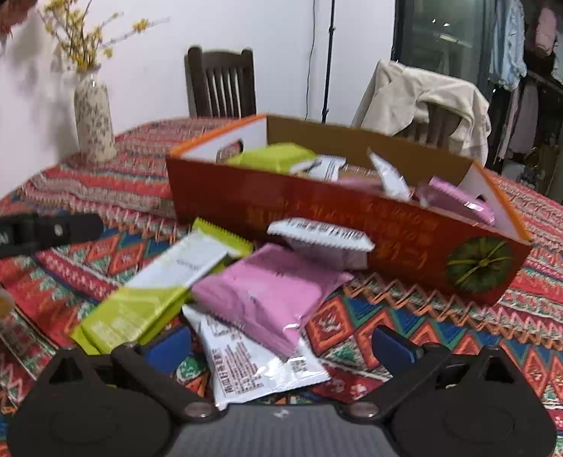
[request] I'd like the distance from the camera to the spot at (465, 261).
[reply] 7 in.
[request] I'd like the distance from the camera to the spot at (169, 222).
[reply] 11 in.
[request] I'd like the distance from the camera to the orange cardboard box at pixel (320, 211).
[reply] 8 in.
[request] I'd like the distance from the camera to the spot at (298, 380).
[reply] 5 in.
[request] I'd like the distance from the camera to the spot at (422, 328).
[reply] 7 in.
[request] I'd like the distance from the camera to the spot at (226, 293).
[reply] 6 in.
